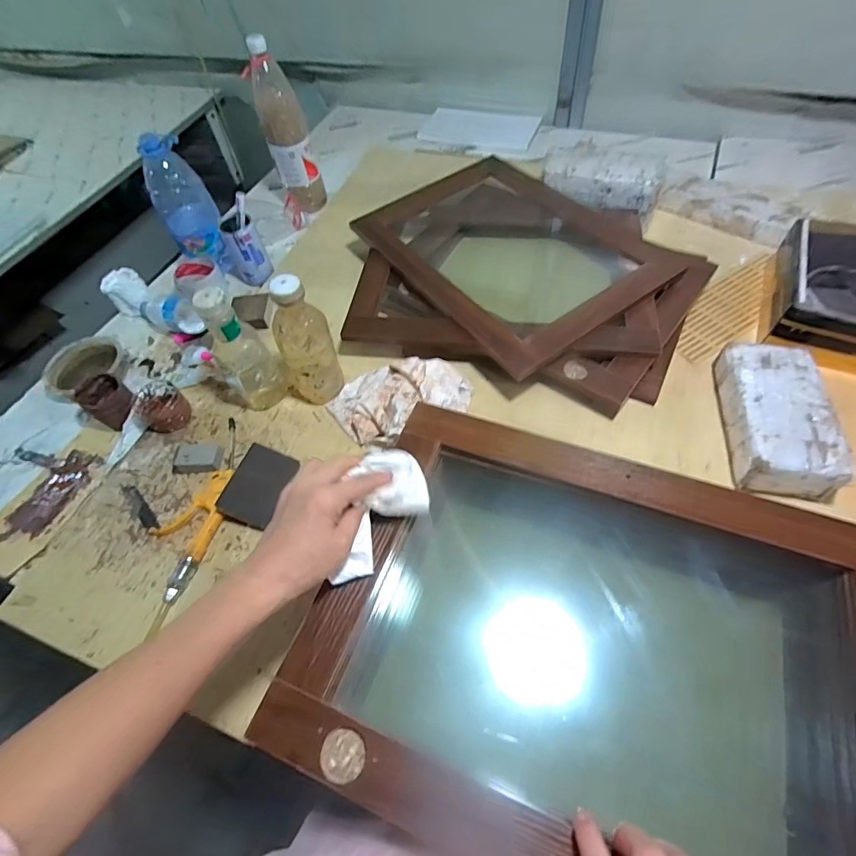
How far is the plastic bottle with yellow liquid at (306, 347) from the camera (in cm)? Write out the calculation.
Edge pixels: (282, 274), (325, 404)
Physical size ≈ 19.2 cm
Apparent size = √((325 − 282)² + (404 − 274)²) = 137 px
Focal length ≈ 450 px
Distance = focal length × physical size / apparent size = 450 × 19.2 / 137 = 63.1 cm
